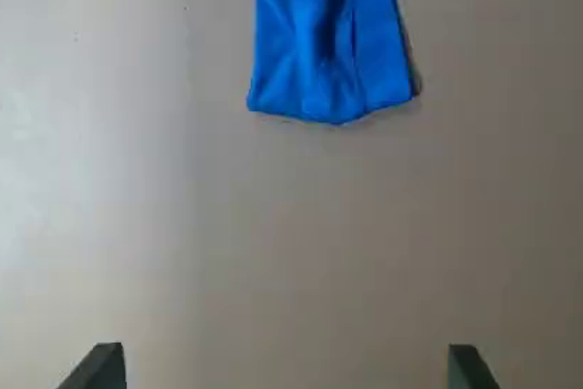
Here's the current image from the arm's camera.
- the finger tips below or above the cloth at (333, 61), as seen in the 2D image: Below
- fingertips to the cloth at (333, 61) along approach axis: 39.1 centimetres
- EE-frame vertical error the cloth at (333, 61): Up: 10.5 centimetres
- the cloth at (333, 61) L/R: Right
